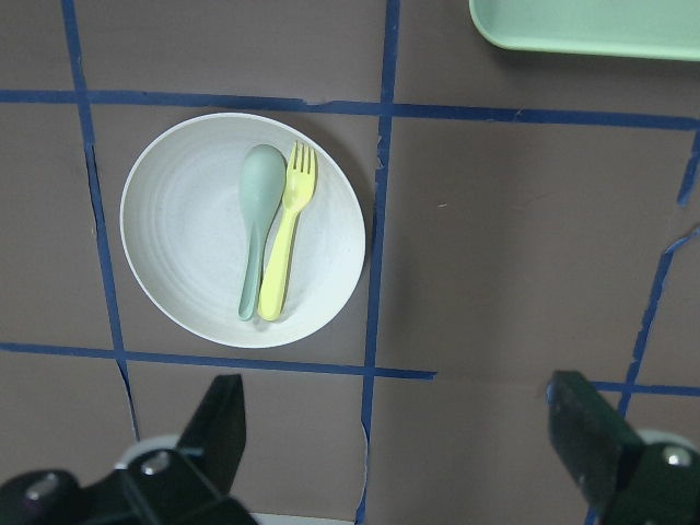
> How wide must the gripper open to fit around the plate seen at <181, 221>? [millimeters]
196 millimetres
> Checking: how far is the fork seen at <300, 185> from my camera right now? [millimeters]
404 millimetres
> distance the plate seen at <181, 221> and the fork seen at <300, 185>
[millimeters]
110 millimetres
